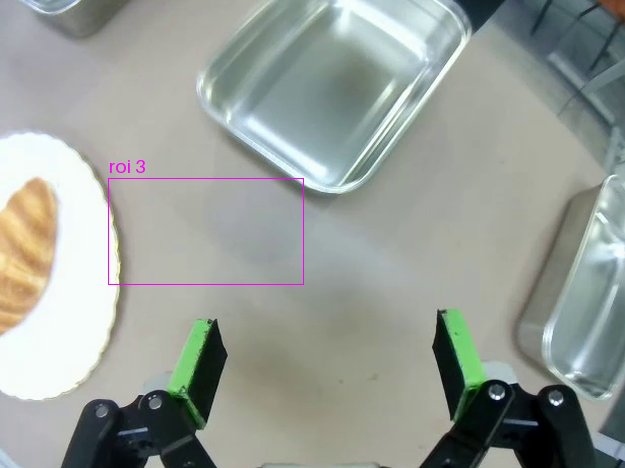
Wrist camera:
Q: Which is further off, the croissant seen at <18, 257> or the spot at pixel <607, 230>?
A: The spot at pixel <607, 230>.
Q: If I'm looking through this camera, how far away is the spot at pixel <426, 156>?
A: About 27.8 cm.
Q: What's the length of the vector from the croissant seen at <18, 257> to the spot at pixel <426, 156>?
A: About 32.3 cm.
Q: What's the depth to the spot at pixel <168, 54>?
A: About 26.5 cm.
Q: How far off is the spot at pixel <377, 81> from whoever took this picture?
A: About 27.4 cm.
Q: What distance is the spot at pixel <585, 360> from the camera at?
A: About 27.7 cm.
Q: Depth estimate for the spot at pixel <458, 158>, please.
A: About 28.1 cm.
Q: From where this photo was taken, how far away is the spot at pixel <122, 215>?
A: About 25.3 cm.
